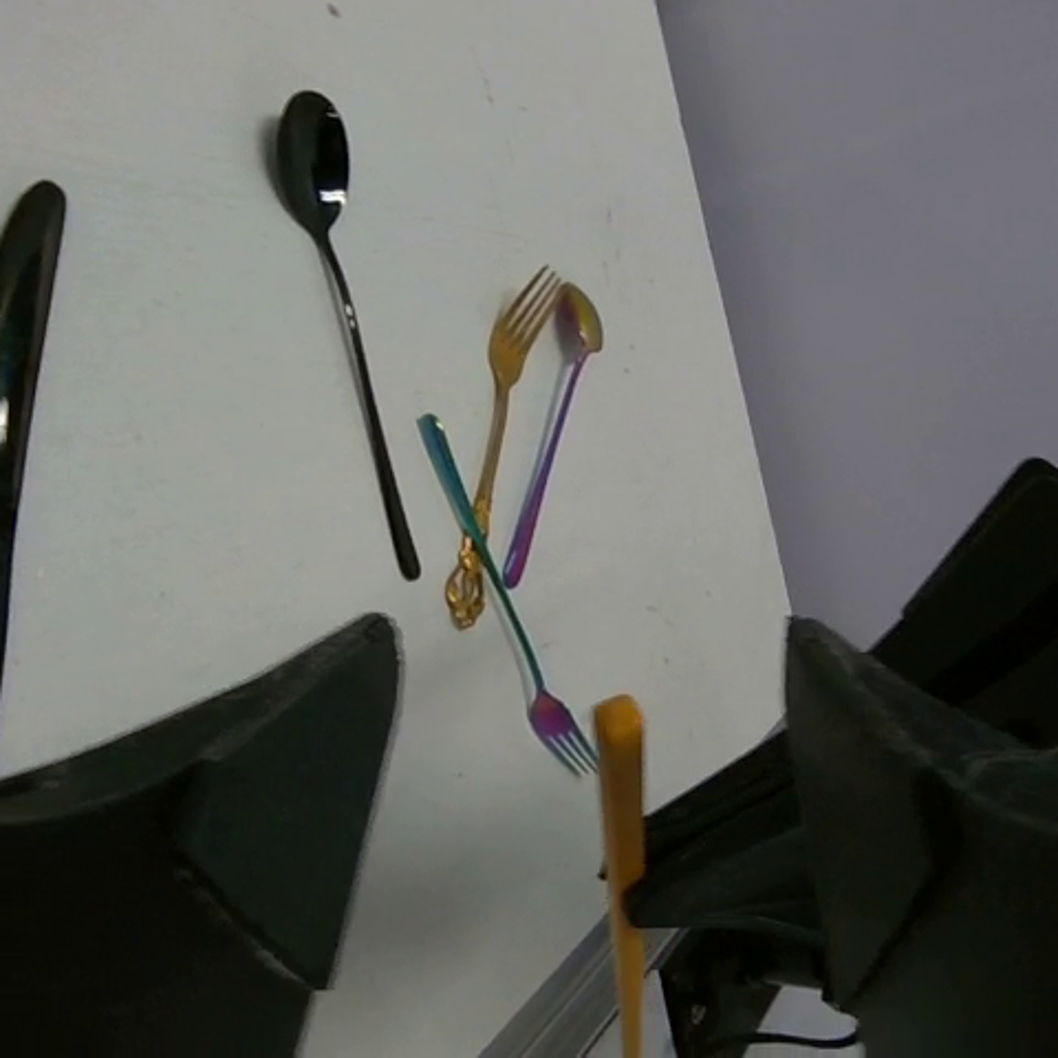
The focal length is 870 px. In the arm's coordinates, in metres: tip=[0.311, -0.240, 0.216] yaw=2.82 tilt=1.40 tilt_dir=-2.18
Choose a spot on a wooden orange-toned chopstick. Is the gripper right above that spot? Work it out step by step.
Wooden orange-toned chopstick: at (618, 717)
Where the gripper would land: (12, 718)
Gap right in the picture ≈ -0.009 m (as if seen from straight overhead; perspective puts the point's pixel right of the landing spot)
Gap up in the picture ≈ -0.017 m
Picture right, in the arm's axes = (cos(yaw), sin(yaw)) = (cos(2.82), sin(2.82)) = (-0.949, 0.316)
Picture up, in the arm's axes = (-sin(yaw), cos(yaw)) = (-0.316, -0.949)
Move = gap right * picture right + gap up * picture up = -0.009 * (-0.949, 0.316) + (-0.017) * (-0.316, -0.949) = (0.014, 0.013) m
Target = tip + move = (0.311, -0.240) + (0.014, 0.013) = (0.325, -0.227) m
Distance to move = sqrt(0.014^2 + 0.013^2) = 0.019 m
Lined up (within 0.02 m)? 0.019 < 0.02, so yes
